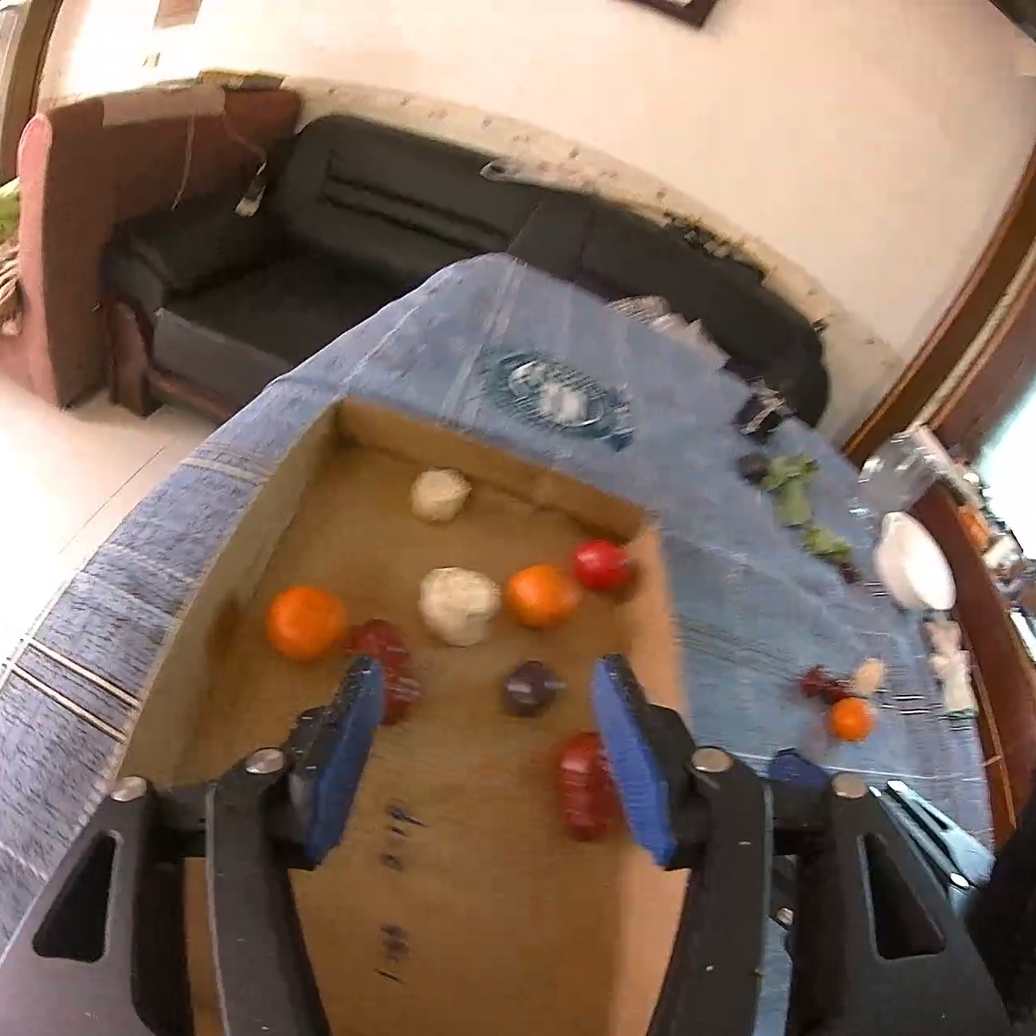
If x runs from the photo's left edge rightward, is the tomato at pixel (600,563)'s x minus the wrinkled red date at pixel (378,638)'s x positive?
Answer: yes
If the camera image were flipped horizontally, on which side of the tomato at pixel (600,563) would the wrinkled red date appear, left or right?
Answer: right
